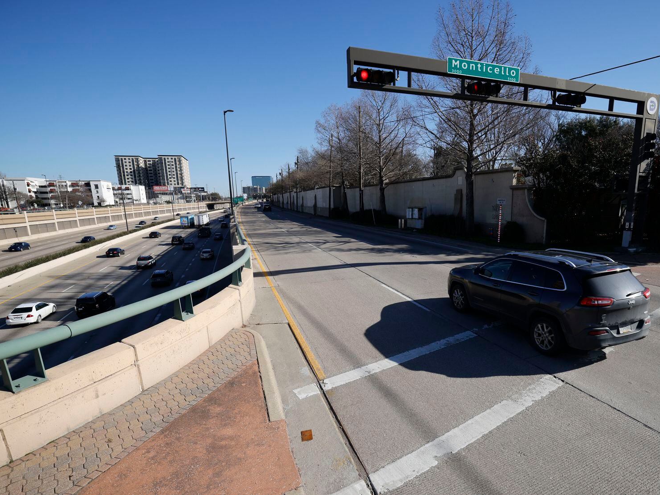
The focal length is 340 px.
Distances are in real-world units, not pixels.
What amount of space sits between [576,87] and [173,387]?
15.0 m

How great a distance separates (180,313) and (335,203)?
165 ft

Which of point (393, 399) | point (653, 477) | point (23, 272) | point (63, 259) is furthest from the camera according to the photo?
point (63, 259)

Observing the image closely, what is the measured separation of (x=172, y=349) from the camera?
193 inches

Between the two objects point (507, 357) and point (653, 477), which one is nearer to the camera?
point (653, 477)

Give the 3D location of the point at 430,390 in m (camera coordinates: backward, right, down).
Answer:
(-4.91, 1.47, 2.09)

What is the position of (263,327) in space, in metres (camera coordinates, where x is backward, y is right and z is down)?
(-7.37, -1.48, 1.77)

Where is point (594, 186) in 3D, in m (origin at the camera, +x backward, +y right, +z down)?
(-16.95, 13.29, -3.06)

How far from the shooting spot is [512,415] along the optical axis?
4.30 metres

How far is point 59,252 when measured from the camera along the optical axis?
114 feet

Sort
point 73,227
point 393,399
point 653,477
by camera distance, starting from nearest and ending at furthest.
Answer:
point 653,477 → point 393,399 → point 73,227

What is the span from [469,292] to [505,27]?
2009 centimetres

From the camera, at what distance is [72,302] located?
21.5m

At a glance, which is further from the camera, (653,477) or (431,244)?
(431,244)

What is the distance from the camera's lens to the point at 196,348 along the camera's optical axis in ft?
17.8

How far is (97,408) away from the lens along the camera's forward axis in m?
3.87

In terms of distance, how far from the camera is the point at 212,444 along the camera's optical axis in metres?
3.67

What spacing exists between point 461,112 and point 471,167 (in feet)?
11.8

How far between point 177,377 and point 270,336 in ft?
7.42

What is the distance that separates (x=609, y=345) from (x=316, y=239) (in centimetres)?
2078

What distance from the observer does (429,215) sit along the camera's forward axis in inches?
1095

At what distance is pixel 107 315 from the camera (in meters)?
4.05

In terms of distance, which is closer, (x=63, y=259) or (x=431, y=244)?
(x=431, y=244)
